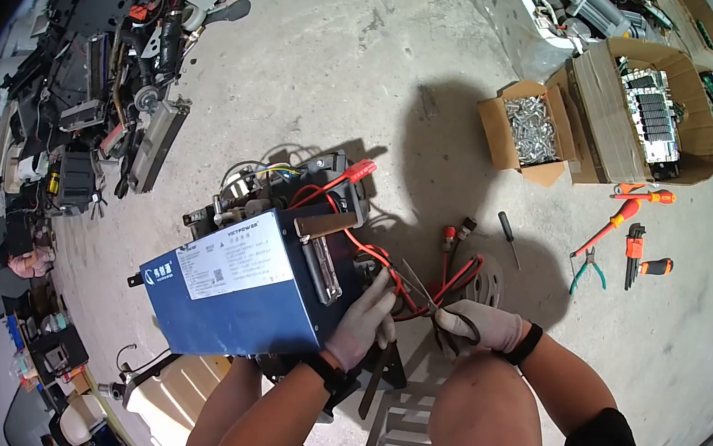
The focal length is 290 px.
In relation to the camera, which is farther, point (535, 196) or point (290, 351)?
point (535, 196)

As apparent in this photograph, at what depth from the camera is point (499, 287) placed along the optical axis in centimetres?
54.8

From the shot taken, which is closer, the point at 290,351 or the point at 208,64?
the point at 290,351

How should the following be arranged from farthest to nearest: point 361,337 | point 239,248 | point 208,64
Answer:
point 208,64
point 361,337
point 239,248

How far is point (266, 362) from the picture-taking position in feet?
1.447

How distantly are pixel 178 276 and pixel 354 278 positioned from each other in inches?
12.00

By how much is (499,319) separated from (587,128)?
38.8 cm

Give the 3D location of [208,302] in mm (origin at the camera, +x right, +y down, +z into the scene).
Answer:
(-217, 109, 364)

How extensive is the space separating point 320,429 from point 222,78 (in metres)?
1.189

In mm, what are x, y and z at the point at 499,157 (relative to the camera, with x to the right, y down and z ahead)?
(287, -142, 522)

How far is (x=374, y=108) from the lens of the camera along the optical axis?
0.624 m

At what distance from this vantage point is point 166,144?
785 mm

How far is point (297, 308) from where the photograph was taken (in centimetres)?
31.7

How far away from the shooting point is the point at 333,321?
0.380 m

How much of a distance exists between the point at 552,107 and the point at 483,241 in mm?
343

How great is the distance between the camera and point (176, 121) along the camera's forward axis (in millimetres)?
754

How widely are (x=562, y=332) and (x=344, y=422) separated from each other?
0.706 meters

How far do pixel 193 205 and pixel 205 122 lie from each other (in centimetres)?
26.3

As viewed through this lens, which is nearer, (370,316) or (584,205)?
(370,316)

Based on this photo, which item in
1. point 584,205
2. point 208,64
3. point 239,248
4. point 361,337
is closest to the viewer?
point 239,248

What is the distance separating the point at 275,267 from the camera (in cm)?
31.9

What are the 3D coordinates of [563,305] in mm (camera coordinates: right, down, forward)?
(513, 194, 550)

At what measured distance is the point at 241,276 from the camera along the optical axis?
336 mm
